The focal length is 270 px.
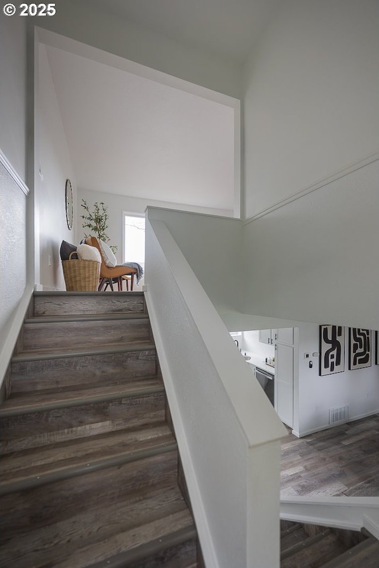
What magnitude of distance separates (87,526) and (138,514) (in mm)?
195

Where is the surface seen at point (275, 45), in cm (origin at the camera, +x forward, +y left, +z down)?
(236, -76, -211)

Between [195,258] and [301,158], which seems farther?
[195,258]

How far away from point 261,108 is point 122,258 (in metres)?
4.37

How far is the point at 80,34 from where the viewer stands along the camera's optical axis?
7.36 ft

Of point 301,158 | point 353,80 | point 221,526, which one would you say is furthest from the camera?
point 301,158

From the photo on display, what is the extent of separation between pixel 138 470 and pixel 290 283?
164 cm

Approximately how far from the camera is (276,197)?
2.34 m

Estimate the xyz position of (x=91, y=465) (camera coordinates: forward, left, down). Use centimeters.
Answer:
(113, 42, 77)

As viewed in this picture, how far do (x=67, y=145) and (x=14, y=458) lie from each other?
4.28 meters

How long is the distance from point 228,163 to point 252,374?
445 centimetres

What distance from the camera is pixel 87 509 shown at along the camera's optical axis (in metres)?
1.11

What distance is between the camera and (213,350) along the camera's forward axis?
1036mm

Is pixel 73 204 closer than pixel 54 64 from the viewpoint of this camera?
No

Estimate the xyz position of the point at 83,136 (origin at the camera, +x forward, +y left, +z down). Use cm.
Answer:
(391, 156, -216)

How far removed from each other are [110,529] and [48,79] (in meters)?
3.73

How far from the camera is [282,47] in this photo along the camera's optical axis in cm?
227

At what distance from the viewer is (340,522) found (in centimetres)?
210

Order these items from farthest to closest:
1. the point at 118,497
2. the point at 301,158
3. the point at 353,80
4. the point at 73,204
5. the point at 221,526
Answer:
the point at 73,204 → the point at 301,158 → the point at 353,80 → the point at 118,497 → the point at 221,526

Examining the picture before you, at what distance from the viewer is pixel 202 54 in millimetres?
2701

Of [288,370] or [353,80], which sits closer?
[353,80]

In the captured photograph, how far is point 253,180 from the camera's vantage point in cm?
267

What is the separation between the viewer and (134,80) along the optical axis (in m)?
2.90
